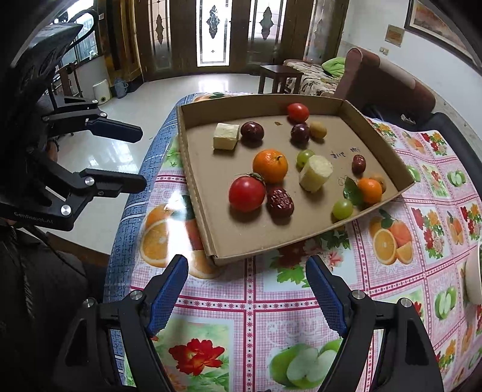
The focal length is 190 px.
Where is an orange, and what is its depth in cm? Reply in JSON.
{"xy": [270, 163], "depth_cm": 17.5}
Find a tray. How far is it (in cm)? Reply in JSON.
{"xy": [231, 237], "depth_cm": 16.7}
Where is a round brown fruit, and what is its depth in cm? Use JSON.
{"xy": [251, 130], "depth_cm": 21.0}
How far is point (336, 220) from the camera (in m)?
0.184
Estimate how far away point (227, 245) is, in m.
0.162
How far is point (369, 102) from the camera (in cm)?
100.3
